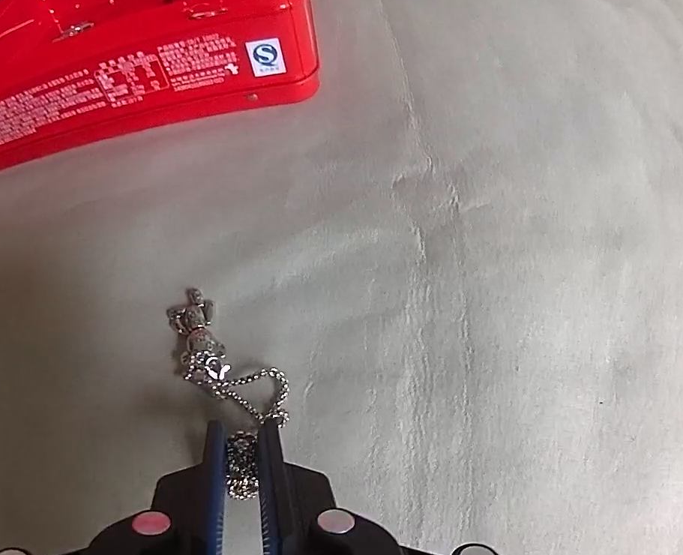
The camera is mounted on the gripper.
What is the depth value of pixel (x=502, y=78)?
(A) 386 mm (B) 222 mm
B
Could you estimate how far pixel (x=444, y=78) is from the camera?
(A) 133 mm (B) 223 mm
B
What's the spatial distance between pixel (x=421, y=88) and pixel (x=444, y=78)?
17 mm
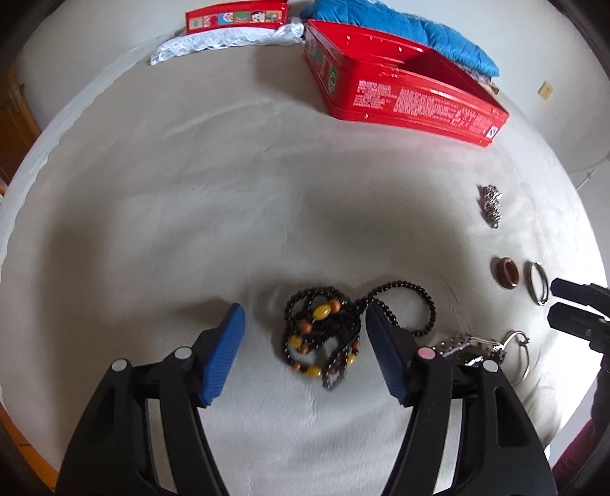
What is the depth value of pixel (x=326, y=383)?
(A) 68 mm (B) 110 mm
B
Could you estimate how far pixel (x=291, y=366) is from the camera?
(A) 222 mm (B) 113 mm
B
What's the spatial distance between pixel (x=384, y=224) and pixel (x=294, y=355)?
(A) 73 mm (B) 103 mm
B
